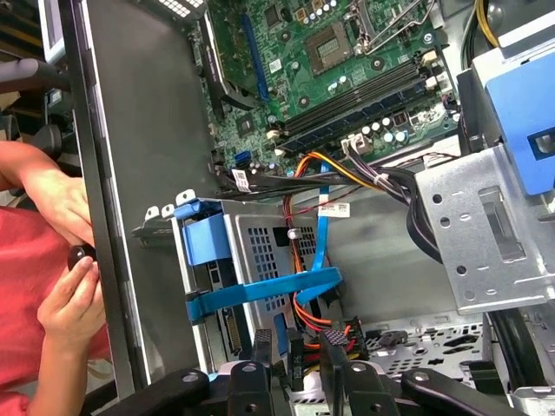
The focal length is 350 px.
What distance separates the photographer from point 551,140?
12.2cm

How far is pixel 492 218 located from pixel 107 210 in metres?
0.234

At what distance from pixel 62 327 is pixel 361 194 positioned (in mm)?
438

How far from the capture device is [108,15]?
1.012 feet

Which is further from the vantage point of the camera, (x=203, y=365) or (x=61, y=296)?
(x=61, y=296)

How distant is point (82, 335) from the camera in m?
0.490

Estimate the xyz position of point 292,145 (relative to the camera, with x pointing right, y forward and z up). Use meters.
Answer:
(0.014, 0.321, 0.058)

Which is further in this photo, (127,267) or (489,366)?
(127,267)

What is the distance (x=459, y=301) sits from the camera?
0.138 metres

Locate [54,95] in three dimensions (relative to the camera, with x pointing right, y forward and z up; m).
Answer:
(-1.231, 1.881, 0.623)

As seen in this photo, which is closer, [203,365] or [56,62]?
[203,365]

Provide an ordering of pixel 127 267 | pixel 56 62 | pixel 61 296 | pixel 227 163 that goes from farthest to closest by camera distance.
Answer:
pixel 56 62
pixel 61 296
pixel 227 163
pixel 127 267

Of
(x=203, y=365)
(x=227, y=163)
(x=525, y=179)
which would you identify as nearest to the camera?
(x=525, y=179)

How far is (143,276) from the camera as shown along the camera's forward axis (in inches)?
10.74

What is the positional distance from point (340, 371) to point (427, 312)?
0.221 m

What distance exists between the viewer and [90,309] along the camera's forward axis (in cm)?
47.1

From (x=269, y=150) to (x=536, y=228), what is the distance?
0.264 m

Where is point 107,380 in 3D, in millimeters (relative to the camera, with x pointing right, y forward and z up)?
(-477, 944, -485)

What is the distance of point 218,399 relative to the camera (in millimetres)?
96

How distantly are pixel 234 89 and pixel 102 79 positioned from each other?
4.35 inches

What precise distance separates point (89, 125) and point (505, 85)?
0.260 metres

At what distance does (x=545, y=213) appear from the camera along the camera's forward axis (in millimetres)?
125

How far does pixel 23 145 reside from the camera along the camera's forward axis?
2.169ft
